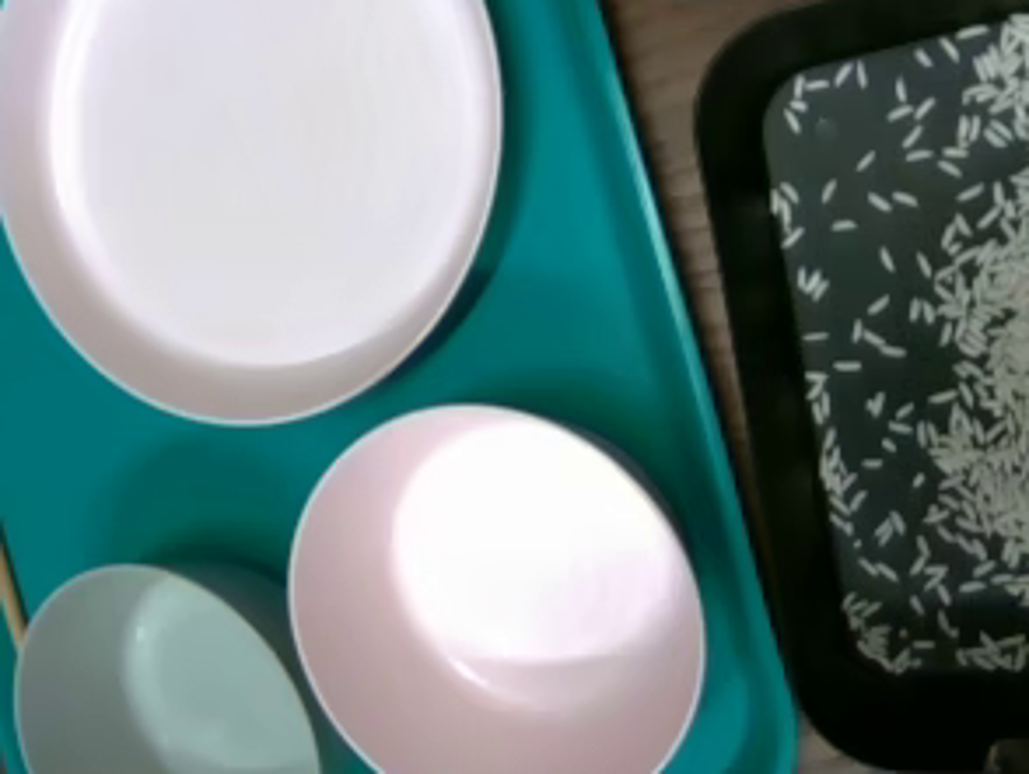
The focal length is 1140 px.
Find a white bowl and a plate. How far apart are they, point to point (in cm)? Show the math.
White bowl: pixel (498, 618), depth ≈ 35.2 cm
Plate: pixel (243, 54), depth ≈ 35.9 cm
Difference across the image ≈ 19.4 cm
Depth difference = 35.9 - 35.2 = 0.7 cm
Straight-line distance = √(difference across the image² + depth difference²) = √(19.4² + 0.7²) = 19.4 cm
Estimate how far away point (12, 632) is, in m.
0.443
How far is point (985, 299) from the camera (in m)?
0.287
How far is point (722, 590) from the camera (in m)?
0.324
